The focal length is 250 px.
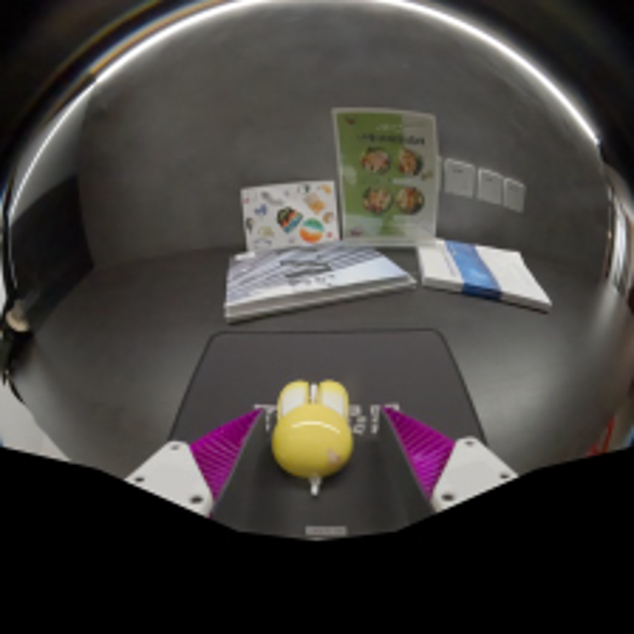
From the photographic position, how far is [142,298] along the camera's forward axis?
40.6cm

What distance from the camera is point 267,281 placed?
402mm

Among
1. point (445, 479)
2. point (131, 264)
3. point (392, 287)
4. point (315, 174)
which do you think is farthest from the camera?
point (131, 264)

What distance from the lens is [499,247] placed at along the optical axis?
561 mm

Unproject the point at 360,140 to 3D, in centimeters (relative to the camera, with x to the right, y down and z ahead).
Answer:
(8.5, -34.6, 39.0)

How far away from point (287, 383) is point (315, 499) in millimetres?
122

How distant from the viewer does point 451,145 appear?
425mm

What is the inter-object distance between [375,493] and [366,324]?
216mm

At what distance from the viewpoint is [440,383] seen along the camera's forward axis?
23.1 centimetres

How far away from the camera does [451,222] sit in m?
0.541

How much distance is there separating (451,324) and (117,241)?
926mm

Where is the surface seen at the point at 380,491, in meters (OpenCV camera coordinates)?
(0.048, 0.133, 0.149)

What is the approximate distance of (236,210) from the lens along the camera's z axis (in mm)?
553

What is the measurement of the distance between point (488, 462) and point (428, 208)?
51.9cm

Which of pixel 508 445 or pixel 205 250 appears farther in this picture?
pixel 205 250

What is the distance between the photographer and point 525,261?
0.532m

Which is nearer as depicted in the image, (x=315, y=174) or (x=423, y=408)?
(x=423, y=408)
